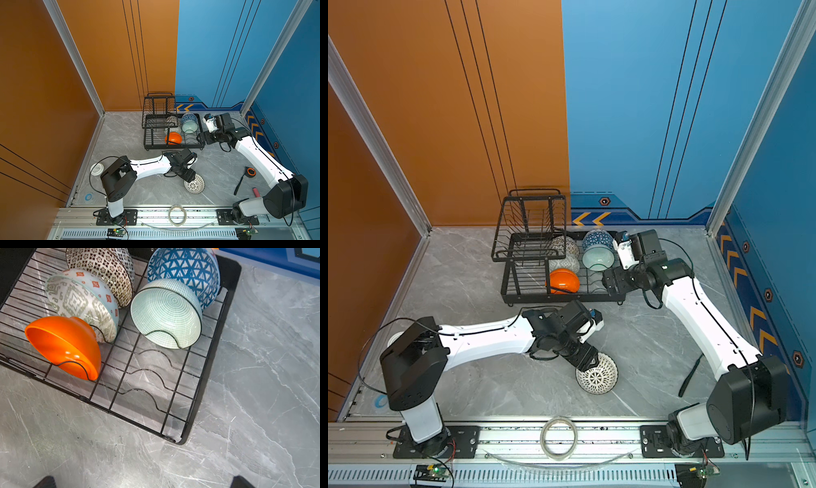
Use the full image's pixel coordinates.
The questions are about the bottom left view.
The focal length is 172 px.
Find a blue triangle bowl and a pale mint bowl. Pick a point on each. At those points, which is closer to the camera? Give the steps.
Blue triangle bowl: at (185, 262), depth ≈ 25.0 cm
Pale mint bowl: at (166, 313), depth ≈ 27.9 cm
Depths: 25.0 < 27.9
Closer: blue triangle bowl
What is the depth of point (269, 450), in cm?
27.7
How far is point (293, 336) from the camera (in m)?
0.31
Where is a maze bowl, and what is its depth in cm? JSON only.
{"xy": [79, 302], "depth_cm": 30.5}
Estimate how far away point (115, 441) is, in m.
0.29
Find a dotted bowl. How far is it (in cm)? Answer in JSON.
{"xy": [103, 262], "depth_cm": 24.4}
